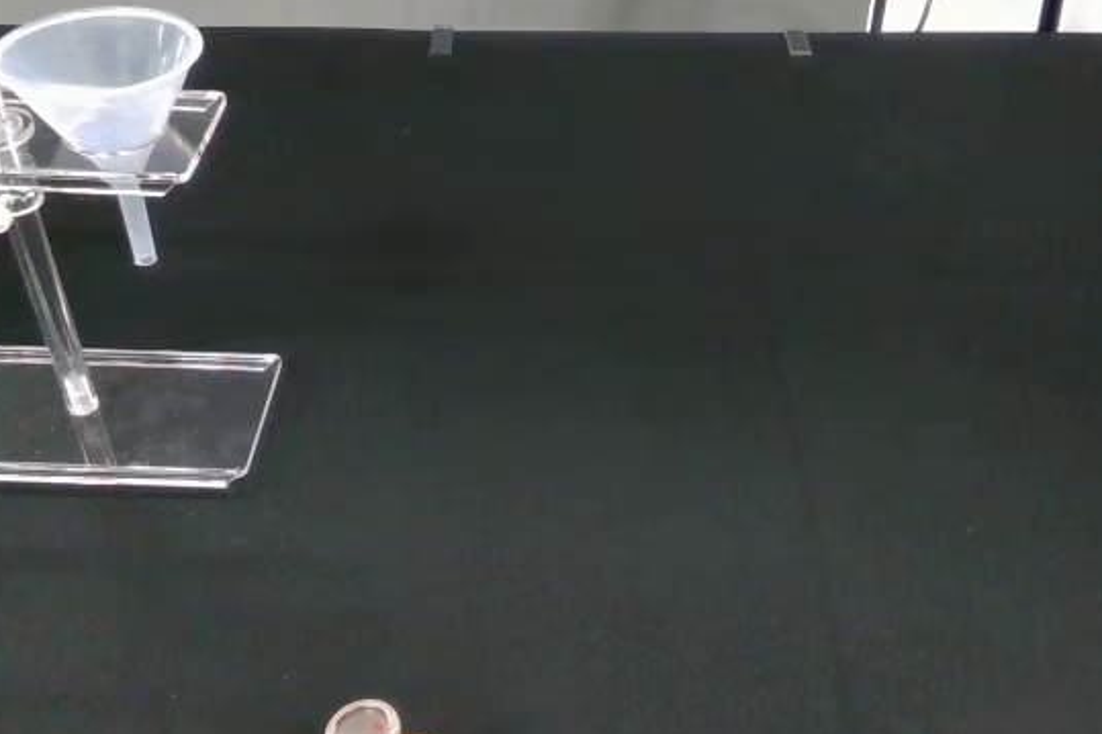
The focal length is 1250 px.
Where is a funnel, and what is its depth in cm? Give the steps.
Pixel: (97, 74)
Edges: (13, 32), (170, 106)
Size in the image = √((170 − 13)² + (106 − 32)²) = 174 px
True size ≈ 7.9 cm
Distance from the camera = focal length × true size / size in the image = 1250 × 7.9 / 174 = 56.8 cm
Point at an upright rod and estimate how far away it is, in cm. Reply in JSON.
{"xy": [3, 176], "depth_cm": 55.2}
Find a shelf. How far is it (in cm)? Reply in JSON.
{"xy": [64, 166], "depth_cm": 55.6}
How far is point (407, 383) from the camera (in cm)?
72.4
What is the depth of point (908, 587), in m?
0.62
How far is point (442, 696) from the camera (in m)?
0.57
